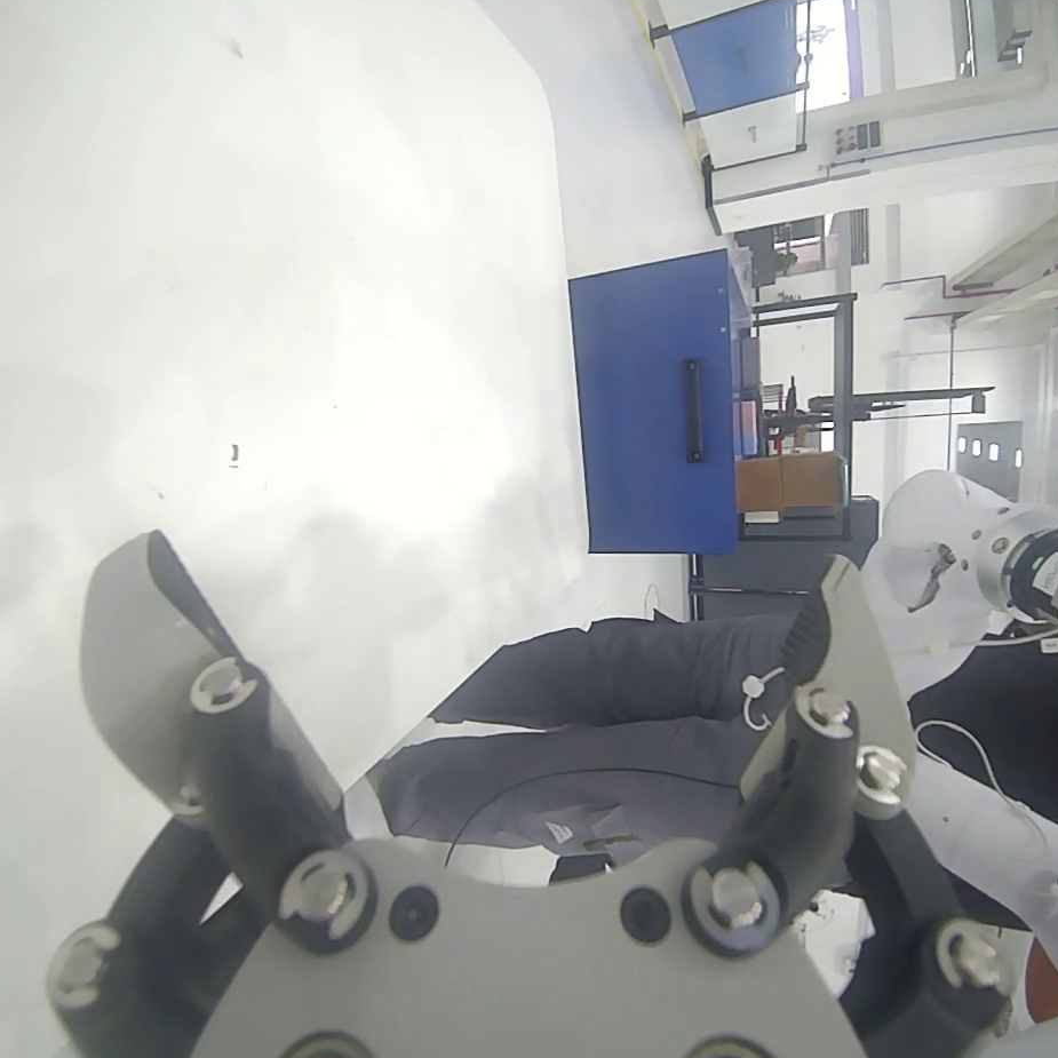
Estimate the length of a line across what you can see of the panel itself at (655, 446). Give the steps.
Real size ≈ 38.6 cm
Edge pixels: (648, 265), (660, 552)
Size in the image = √((660 - 648)² + (552 - 265)²) = 287 px
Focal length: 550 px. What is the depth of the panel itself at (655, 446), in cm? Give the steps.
Distance from the camera = focal length · real size / size in the image = 550 · 38.6 / 287 = 74.0 cm
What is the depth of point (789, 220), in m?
5.40
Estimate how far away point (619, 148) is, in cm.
325.2
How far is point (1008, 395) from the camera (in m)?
5.99
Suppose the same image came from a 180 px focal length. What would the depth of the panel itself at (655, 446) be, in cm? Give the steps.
Distance from the camera = focal length · real size / size in the image = 180 · 38.6 / 287 = 24.2 cm
